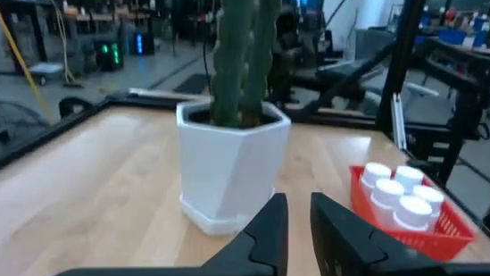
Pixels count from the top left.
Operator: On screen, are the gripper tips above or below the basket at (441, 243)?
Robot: In the shot, the gripper tips are above the basket at (441, 243).
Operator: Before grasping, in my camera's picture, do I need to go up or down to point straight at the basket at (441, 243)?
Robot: I'd say down.
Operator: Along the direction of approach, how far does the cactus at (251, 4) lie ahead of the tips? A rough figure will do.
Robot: Approx. 0.22 meters.
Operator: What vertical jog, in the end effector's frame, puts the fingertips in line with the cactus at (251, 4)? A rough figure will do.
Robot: Jog 0.09 meters up.
